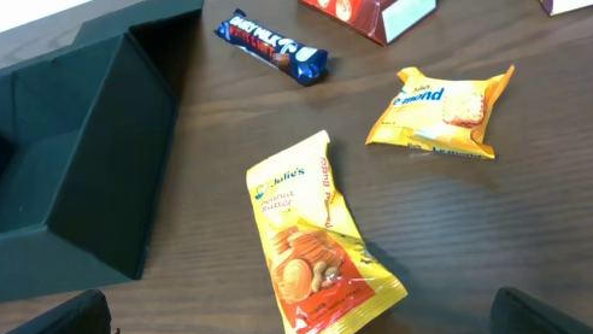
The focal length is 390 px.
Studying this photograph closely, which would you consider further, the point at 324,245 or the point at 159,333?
the point at 159,333

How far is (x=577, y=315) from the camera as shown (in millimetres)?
173

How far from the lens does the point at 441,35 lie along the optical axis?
313mm

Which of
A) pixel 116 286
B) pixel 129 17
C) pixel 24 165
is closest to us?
pixel 116 286

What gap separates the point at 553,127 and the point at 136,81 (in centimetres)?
29.3

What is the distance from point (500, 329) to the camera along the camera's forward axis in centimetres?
9.0

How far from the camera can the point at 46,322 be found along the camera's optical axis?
7.5 cm

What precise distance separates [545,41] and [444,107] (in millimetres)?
112

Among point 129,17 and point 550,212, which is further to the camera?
point 129,17

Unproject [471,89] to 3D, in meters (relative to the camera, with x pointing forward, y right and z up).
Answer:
(0.229, 0.102, 0.045)

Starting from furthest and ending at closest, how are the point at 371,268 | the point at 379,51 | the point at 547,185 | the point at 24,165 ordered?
the point at 24,165 → the point at 379,51 → the point at 547,185 → the point at 371,268

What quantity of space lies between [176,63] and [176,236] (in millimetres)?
219

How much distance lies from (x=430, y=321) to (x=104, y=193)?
20.5 cm

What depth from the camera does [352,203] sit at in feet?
0.80

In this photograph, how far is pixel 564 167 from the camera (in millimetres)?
216

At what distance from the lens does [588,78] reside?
0.25 meters

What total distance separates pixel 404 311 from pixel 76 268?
193 millimetres

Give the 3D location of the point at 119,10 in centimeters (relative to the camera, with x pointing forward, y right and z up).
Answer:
(55.3, -25.0, 22.1)

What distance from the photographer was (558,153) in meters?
0.22

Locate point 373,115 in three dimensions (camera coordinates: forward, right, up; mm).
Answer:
(283, 55, 37)

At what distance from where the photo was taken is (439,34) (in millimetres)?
315

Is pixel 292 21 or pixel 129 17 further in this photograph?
pixel 129 17

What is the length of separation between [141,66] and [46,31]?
39.7 centimetres
